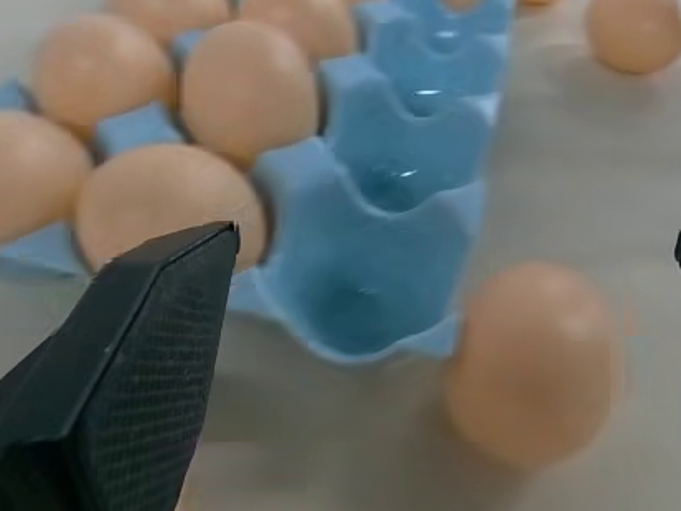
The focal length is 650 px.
Input: The surface at <487, 371>: less than 2.5 inches from camera? Format: JSON
Output: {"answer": false}
Input: The surface at <201, 284>: less than 2 inches from camera? Format: JSON
Output: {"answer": false}
Input: The surface at <145, 282>: less than 6.3 inches from camera? Format: JSON
Output: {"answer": true}
Input: The surface at <112, 351>: less than 3.8 inches from camera? Format: JSON
Output: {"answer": true}
Input: The surface at <233, 178>: less than 13 inches from camera? Format: JSON
Output: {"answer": true}
Input: The surface at <450, 358>: less than 3 inches from camera? Format: JSON
Output: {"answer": false}
Input: Would the surface at <309, 305> be more than 4 inches from the camera in this shot? Format: JSON
Output: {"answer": true}
